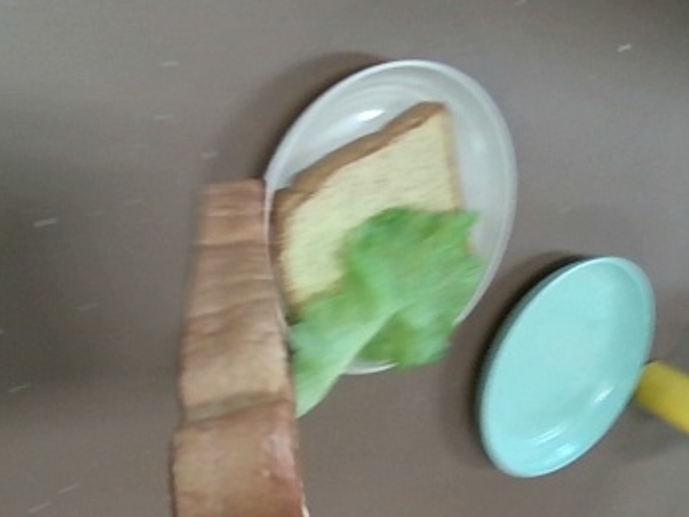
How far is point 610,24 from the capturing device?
594 millimetres

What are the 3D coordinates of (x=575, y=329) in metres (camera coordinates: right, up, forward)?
(0.201, -0.063, 0.673)

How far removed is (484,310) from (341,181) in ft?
0.670

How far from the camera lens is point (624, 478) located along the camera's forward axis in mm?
822

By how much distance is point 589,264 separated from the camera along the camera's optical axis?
635 millimetres

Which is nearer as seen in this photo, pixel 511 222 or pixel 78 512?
pixel 78 512

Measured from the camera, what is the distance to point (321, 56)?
0.457m

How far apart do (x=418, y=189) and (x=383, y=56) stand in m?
0.083

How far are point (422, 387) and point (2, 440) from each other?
12.22 inches

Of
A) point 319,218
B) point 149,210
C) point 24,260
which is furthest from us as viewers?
point 319,218

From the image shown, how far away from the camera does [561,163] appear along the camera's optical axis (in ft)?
1.993

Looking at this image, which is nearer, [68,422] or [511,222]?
[68,422]

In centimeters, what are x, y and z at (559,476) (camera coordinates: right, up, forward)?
(21.2, -21.5, 74.7)

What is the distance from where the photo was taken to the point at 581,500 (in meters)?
0.783

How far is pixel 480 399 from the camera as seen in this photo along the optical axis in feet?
2.020

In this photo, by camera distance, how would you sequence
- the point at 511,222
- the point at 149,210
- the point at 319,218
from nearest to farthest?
the point at 149,210, the point at 319,218, the point at 511,222

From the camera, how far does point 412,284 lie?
48.8cm

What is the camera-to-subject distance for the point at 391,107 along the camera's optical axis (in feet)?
1.595

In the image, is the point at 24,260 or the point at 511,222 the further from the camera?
the point at 511,222

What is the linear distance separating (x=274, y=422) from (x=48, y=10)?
1.019ft

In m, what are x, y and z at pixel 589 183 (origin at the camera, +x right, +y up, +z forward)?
(0.197, 0.059, 0.635)

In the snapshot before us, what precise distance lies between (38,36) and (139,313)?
15.5cm

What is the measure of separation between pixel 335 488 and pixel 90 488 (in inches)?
7.66
